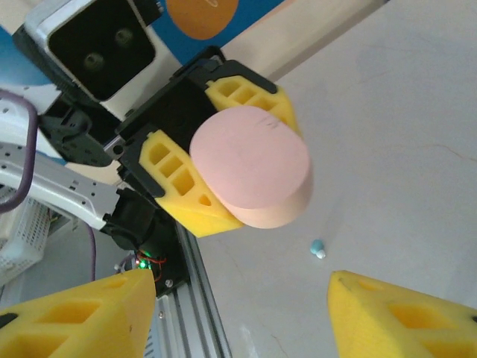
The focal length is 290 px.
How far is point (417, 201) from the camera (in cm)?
39.2
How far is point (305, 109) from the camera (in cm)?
61.2
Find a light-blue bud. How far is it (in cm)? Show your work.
Location: (318, 248)
Edge pixels: (316, 240), (319, 258)
Size in pixels = √((319 - 316)² + (258 - 240)²) = 18 px
Real size ≈ 2.5 cm
Distance from the camera = focal length × real size / size in pixels = 290 × 2.5 / 18 = 40.3 cm
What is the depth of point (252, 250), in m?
0.47
